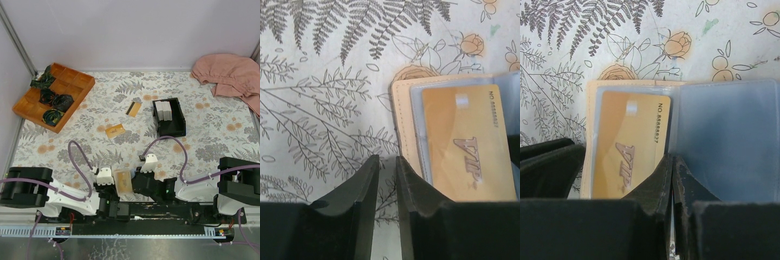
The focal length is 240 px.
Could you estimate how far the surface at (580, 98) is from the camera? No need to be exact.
about 0.20 meters

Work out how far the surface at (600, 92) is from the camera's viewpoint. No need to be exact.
about 0.17 meters

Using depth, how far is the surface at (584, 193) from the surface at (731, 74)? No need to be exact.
about 0.14 meters

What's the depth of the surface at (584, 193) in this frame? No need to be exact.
about 0.19 meters

